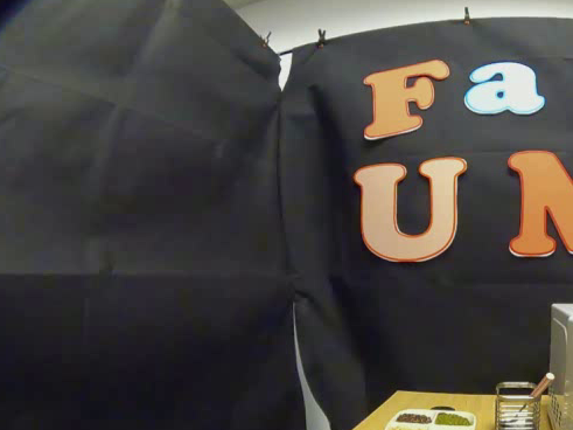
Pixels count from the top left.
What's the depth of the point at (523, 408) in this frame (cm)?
About 44.3 cm.
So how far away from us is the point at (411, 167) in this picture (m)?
About 1.017 m.
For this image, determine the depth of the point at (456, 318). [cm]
About 85.3 cm.
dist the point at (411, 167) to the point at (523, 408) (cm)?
About 77.7 cm.
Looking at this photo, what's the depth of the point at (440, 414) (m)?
About 0.580 m.
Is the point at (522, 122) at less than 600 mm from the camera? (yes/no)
No.
